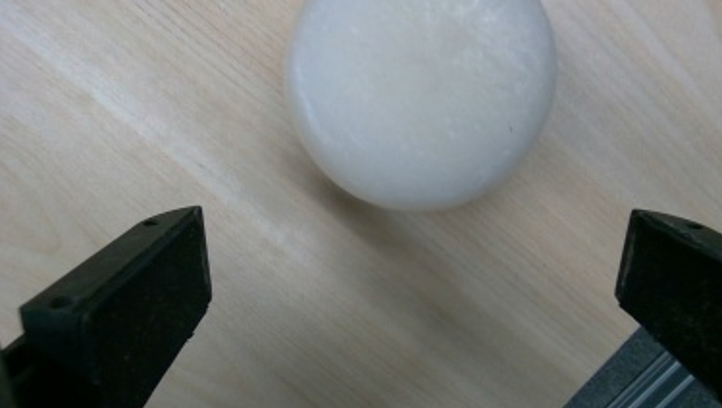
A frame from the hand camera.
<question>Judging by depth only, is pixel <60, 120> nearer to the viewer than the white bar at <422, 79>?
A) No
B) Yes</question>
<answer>A</answer>
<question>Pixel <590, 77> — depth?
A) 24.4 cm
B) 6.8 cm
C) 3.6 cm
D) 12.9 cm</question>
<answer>D</answer>
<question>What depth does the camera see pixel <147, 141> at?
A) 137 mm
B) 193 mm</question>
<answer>A</answer>
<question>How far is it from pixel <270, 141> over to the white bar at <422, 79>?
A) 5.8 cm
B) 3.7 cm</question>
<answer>A</answer>
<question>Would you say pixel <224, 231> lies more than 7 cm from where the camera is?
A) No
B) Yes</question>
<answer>B</answer>
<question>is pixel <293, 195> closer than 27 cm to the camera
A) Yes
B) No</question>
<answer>A</answer>
